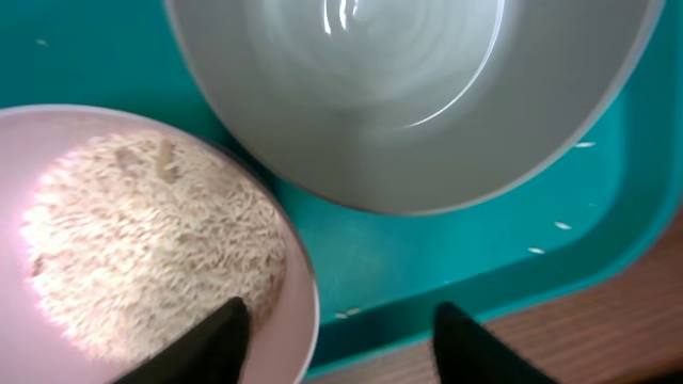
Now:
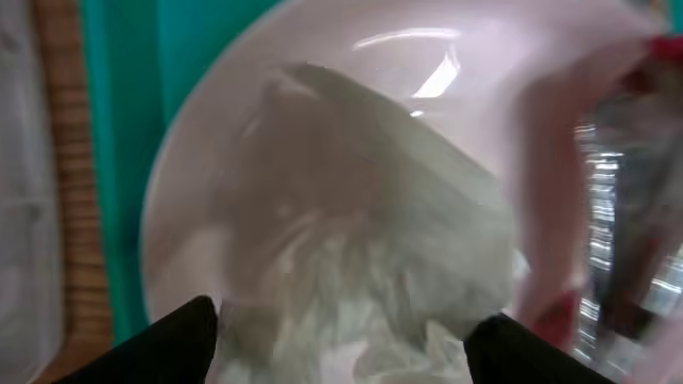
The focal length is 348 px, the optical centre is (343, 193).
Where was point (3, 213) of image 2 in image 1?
out of view
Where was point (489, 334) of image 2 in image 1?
on the gripper
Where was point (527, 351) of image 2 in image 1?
on the gripper
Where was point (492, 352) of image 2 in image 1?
on the gripper
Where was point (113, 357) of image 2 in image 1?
on the gripper
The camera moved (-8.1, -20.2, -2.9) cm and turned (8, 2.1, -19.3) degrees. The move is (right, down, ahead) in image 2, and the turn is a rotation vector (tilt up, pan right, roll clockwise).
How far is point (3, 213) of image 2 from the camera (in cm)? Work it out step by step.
Match in image 1: out of view, so can't triangulate
Depth by eye ~ 11.3 cm
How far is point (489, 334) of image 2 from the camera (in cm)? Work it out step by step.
Match in image 1: it moves with the camera, so can't triangulate
Depth by eye ~ 8.2 cm
